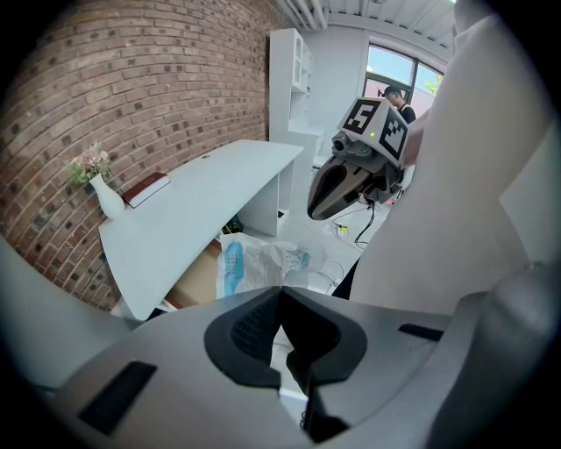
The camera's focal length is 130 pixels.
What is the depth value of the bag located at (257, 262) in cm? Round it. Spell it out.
Thirteen centimetres
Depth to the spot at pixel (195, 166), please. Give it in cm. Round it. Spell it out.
Seventy-four centimetres
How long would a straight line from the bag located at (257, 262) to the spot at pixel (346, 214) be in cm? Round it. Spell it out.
One hundred eighty-eight centimetres
